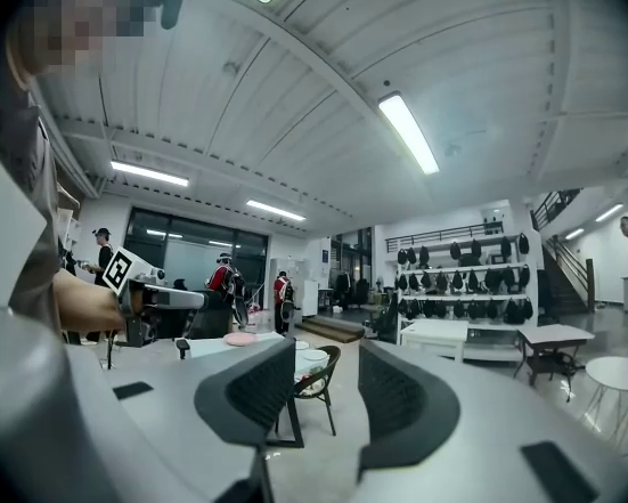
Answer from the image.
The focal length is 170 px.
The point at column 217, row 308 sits 158 cm from the camera.
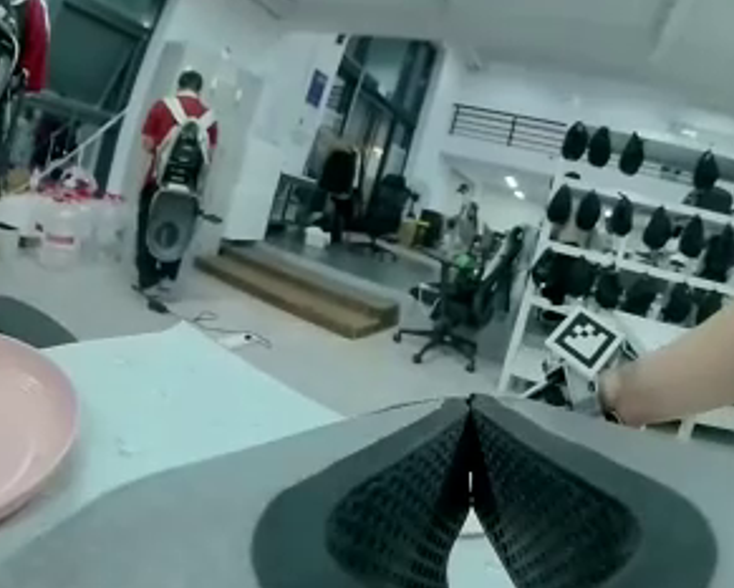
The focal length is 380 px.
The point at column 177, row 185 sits 236 cm from the camera.
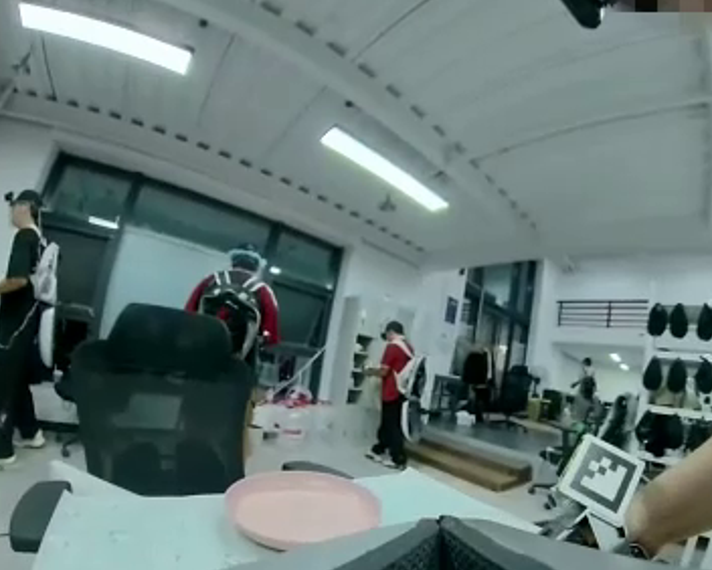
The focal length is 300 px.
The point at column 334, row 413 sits 341 cm from the camera.
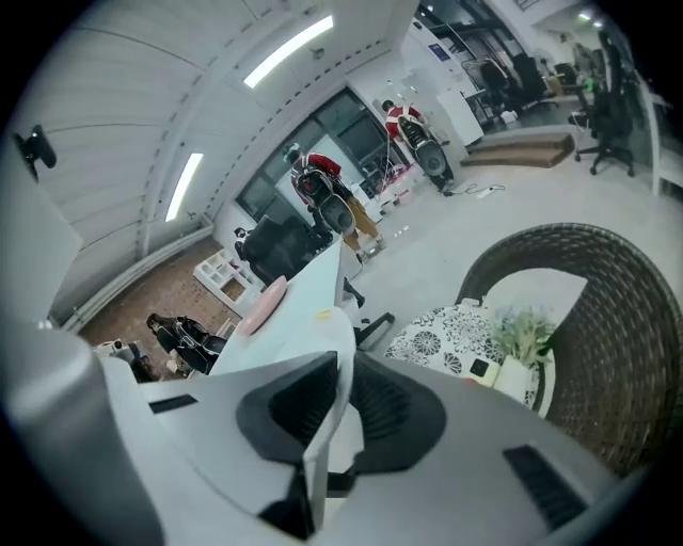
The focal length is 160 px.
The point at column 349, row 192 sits 175 cm from the camera.
